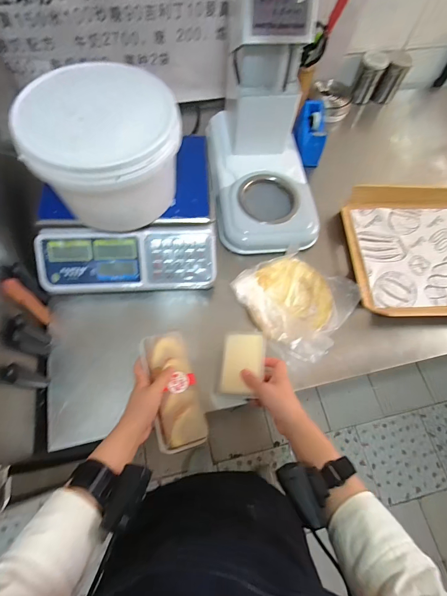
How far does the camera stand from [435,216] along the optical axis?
73.7 cm

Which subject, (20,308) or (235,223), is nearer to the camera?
(20,308)

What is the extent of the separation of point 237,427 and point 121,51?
123.1cm

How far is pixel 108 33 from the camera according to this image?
66.3 cm

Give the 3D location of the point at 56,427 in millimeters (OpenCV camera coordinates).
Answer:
(-286, 222, 519)

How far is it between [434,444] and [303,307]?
1.130 m

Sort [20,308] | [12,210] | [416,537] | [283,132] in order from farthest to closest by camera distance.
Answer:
1. [416,537]
2. [283,132]
3. [12,210]
4. [20,308]

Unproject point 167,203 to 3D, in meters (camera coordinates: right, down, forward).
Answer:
(-0.104, -0.176, 0.562)

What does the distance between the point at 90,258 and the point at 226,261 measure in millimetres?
291

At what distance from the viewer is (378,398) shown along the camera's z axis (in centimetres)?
130.7

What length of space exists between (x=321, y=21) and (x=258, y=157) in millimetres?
294

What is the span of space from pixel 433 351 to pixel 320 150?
0.517 m

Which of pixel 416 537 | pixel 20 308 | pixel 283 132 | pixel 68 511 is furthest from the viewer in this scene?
pixel 416 537

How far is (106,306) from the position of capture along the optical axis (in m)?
0.602

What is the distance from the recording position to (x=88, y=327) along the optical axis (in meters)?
0.589

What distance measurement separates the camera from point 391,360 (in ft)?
1.950

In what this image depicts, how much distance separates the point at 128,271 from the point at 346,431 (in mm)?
1142

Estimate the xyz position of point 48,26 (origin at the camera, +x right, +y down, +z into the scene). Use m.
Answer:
(-0.361, -0.559, 0.625)

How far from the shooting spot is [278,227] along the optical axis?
0.677 m

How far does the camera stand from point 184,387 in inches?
19.56

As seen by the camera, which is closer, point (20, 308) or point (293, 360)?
point (20, 308)

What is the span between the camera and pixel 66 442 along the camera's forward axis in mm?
516

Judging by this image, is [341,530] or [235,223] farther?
[235,223]
